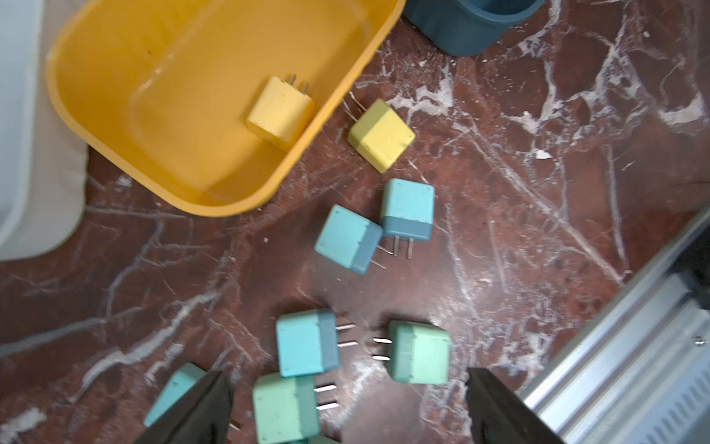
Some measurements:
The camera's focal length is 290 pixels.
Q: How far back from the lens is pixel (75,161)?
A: ~21.2 cm
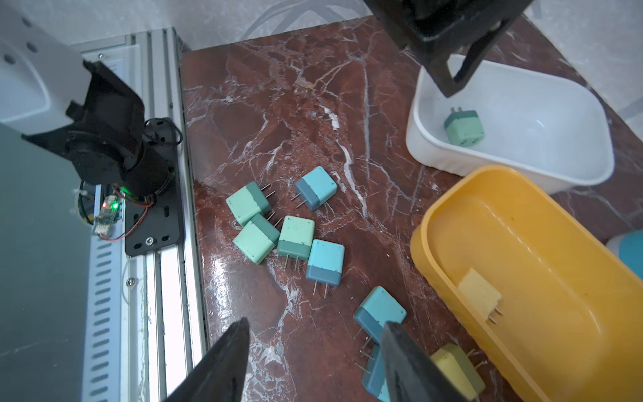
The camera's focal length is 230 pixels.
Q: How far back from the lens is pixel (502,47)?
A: ~43.8 cm
